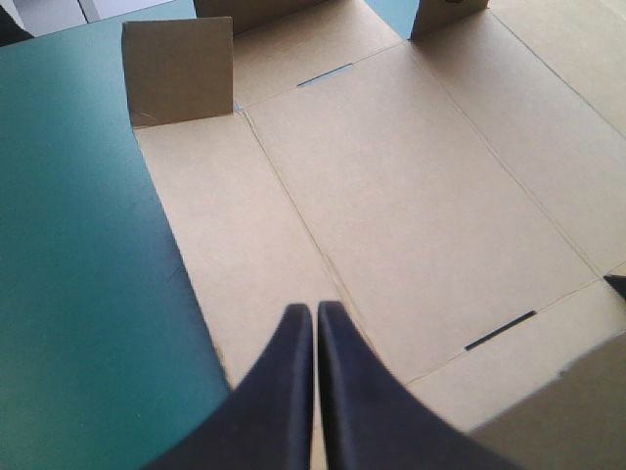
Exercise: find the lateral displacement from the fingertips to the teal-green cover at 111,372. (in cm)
Left 13.9 cm.

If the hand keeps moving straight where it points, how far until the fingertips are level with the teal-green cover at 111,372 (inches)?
Approx. 7.1 in.

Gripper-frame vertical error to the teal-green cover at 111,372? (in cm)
Down 15.6 cm.

